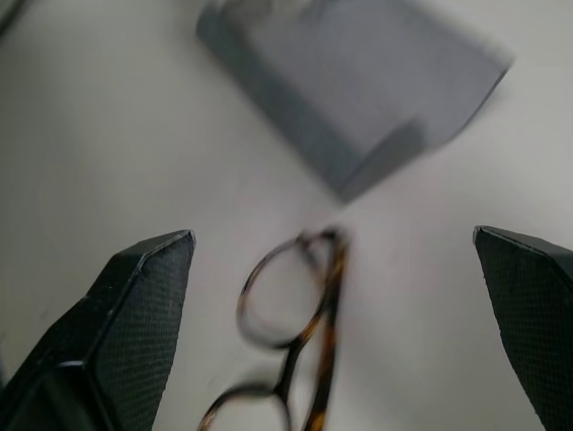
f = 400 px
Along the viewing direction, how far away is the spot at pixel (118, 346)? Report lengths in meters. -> 0.063 m from the camera.
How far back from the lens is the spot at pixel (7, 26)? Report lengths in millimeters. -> That's 297 mm.
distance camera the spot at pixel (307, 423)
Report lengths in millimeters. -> About 155 mm from the camera.
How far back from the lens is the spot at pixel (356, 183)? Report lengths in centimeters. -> Around 20.9 cm.
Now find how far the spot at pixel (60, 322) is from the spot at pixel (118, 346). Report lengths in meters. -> Roughly 0.010 m.
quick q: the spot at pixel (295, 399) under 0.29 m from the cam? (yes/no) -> yes
